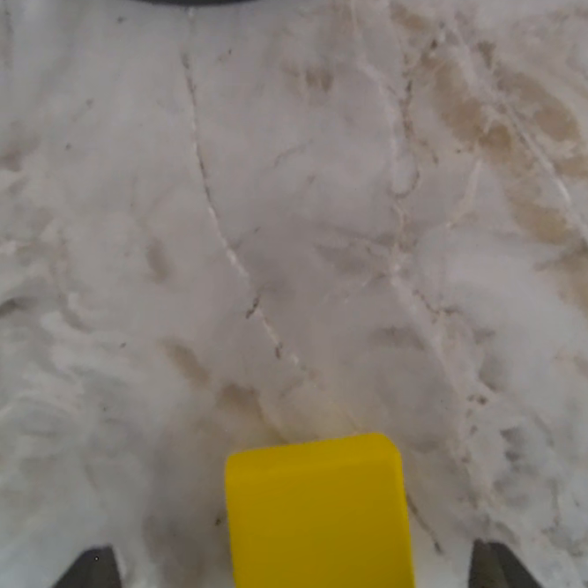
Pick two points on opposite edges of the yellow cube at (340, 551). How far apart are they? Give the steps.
True size: about 2.7 cm
Edges: (233, 564), (409, 544)
Size in pixels = sqrt((409 - 233)^2 + (564 - 544)^2) = 177 px
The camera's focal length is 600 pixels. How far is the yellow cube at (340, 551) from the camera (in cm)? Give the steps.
Distance = focal length * true size / size in pixels = 600 * 2.7 / 177 = 9.2 cm
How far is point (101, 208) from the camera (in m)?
0.113
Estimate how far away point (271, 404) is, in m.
0.113
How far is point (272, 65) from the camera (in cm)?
11.6
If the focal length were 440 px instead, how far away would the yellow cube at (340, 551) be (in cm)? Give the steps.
Distance = focal length * true size / size in pixels = 440 * 2.7 / 177 = 6.7 cm
